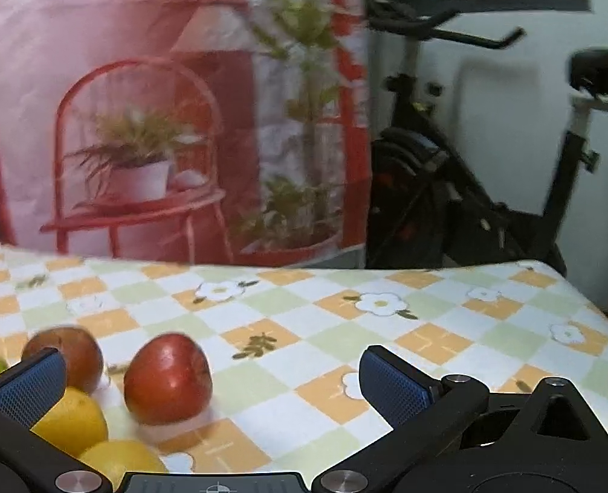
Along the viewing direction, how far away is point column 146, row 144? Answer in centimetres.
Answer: 97.8 centimetres
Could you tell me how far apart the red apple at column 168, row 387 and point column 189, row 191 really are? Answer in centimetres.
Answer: 86.7 centimetres
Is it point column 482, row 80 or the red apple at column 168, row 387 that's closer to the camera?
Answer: the red apple at column 168, row 387
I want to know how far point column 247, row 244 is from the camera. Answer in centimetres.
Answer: 122.0 centimetres
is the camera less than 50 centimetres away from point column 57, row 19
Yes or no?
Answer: no
